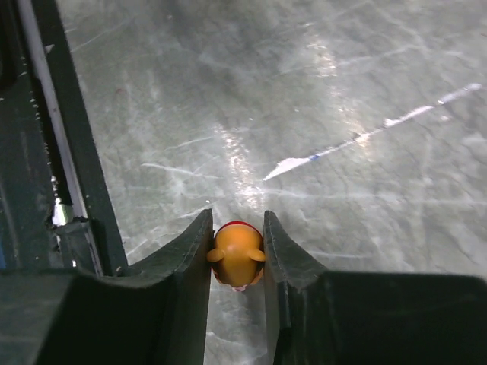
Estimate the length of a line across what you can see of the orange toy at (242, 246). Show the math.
Actual size ~ 2.6 cm
Endpoints: (224, 283), (253, 226)
Size in pixels = sqrt((253 - 224)**2 + (283 - 226)**2) = 64 px
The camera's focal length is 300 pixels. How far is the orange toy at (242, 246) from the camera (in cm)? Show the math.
Depth = focal length * actual size / size in pixels = 300 * 2.6 / 64 = 12.2 cm
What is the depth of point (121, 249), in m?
0.191
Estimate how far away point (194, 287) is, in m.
0.088
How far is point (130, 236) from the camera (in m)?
0.187
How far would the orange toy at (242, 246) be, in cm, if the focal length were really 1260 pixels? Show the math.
Depth = focal length * actual size / size in pixels = 1260 * 2.6 / 64 = 51.2 cm
